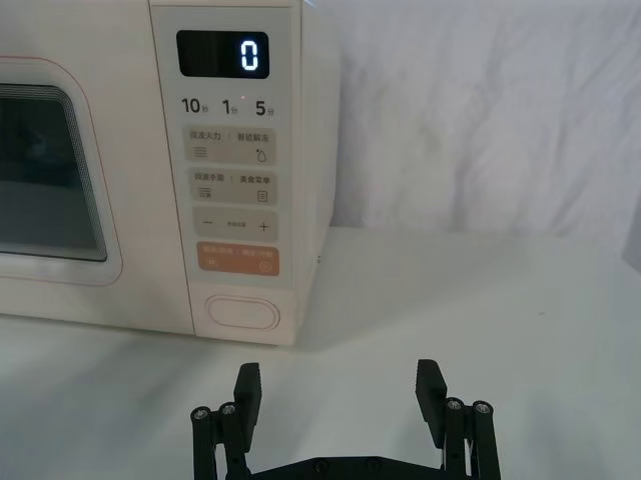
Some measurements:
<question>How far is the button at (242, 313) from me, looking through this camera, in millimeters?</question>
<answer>approximately 296 mm</answer>
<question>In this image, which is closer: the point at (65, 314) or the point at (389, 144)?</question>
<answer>the point at (65, 314)</answer>
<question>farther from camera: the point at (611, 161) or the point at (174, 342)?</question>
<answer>the point at (611, 161)</answer>
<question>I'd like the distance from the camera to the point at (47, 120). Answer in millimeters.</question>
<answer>approximately 252 mm</answer>
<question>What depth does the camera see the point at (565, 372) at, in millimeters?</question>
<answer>approximately 307 mm</answer>
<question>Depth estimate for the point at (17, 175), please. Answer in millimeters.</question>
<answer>approximately 276 mm</answer>
